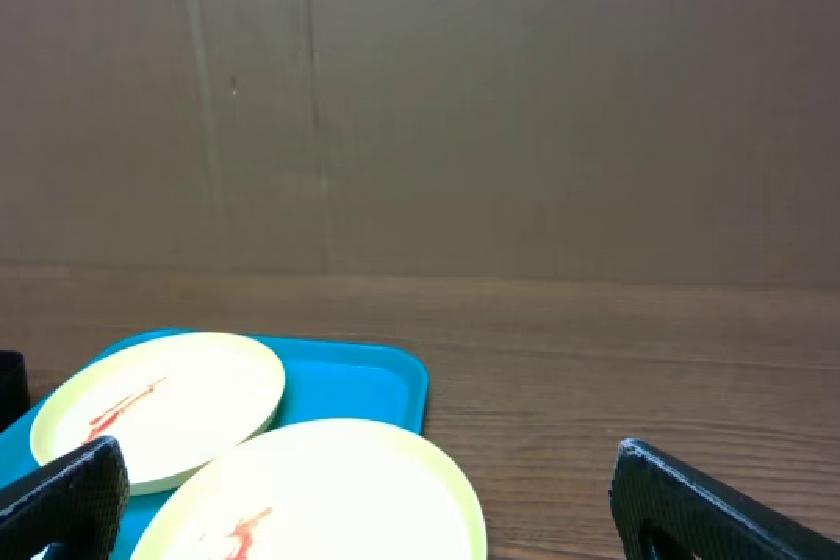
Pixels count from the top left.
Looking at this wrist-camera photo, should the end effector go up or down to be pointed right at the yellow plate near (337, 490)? Down
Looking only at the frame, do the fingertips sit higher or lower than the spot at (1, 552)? Higher
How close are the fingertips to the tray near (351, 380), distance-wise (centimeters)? About 33.6 centimetres
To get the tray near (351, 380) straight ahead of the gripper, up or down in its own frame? Down
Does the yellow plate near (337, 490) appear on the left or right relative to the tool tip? Left
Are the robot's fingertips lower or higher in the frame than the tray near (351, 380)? Lower
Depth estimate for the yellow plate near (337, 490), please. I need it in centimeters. About 31.1 centimetres
